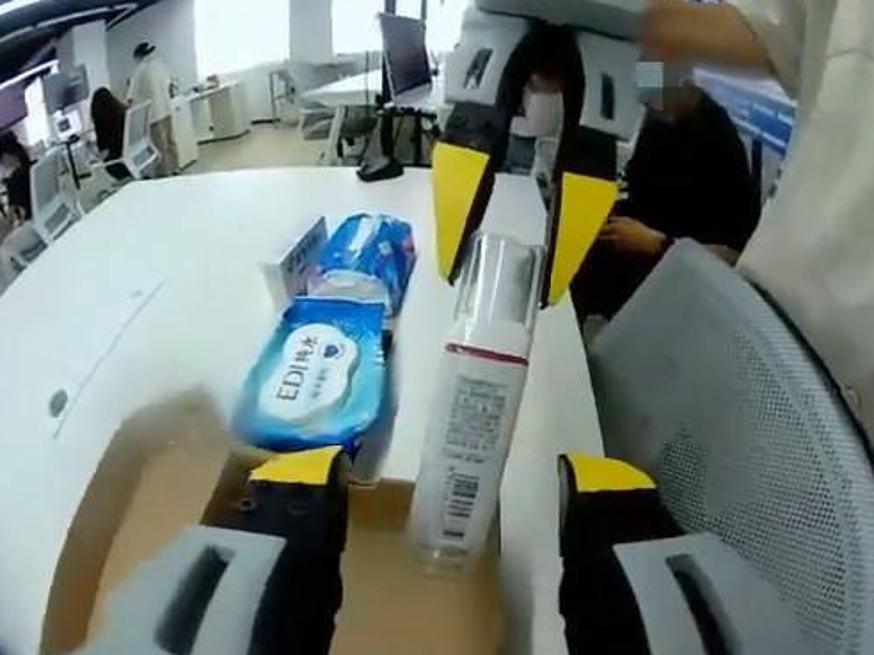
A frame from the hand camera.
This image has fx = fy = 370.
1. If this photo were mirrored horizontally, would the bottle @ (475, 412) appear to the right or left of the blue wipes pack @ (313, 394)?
left
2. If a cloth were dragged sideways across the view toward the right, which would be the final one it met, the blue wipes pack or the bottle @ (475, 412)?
the bottle
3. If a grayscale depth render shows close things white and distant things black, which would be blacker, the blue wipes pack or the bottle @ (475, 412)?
the blue wipes pack
